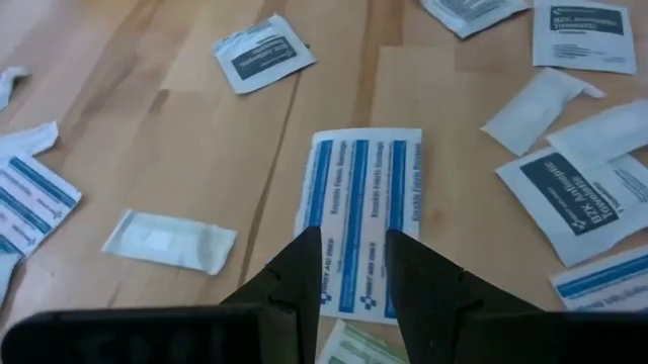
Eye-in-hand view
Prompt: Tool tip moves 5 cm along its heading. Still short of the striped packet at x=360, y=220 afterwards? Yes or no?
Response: No.

